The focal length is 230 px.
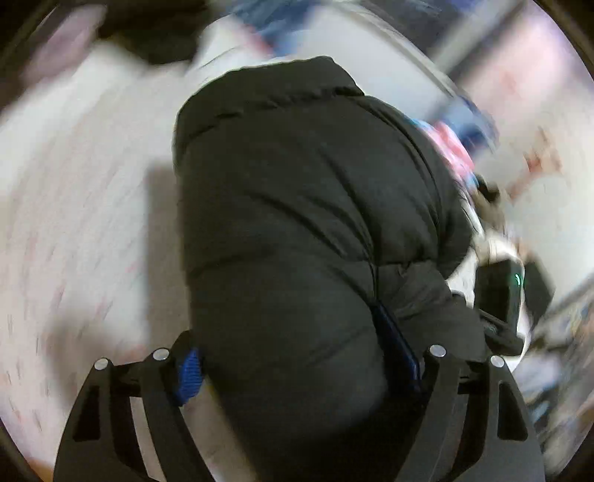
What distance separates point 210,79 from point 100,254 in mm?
565

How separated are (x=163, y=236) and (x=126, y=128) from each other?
8.29 inches

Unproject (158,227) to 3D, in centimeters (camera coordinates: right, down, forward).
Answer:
(-14.3, -2.0, 20.4)

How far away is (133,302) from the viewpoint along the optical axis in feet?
0.50

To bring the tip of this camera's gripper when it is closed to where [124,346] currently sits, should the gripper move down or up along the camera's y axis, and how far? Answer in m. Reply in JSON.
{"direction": "down", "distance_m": 0.043}

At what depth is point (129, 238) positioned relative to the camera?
179mm

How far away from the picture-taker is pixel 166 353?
0.07 meters

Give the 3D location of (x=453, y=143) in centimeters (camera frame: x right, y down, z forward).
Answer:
(76.2, -50.6, 83.2)

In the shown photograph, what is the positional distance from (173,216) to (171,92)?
1.194 feet

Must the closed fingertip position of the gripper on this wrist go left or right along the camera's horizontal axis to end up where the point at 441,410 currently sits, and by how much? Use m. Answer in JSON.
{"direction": "right", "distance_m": 0.044}

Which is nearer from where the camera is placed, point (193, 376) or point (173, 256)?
point (193, 376)

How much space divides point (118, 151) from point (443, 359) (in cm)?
36.9

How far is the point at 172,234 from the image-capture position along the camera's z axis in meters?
0.21

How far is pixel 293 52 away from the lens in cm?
76.8

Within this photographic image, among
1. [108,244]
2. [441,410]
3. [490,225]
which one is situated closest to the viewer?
[441,410]

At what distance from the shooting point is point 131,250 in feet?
0.57

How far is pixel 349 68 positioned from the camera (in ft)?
2.75

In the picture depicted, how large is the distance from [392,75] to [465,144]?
62.8 cm

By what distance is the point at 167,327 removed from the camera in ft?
0.52

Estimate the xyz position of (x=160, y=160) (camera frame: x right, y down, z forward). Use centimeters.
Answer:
(-17.9, -11.5, 24.7)

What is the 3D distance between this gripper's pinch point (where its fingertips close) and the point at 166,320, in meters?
0.12

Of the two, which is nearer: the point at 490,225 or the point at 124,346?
the point at 124,346

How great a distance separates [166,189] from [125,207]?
2.24 inches

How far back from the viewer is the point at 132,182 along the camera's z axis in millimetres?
208

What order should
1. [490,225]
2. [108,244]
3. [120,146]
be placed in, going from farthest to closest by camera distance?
1. [490,225]
2. [120,146]
3. [108,244]

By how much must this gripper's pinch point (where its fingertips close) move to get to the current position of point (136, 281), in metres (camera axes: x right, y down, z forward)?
(-0.141, -0.004, 0.032)

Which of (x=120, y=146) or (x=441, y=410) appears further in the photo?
(x=120, y=146)
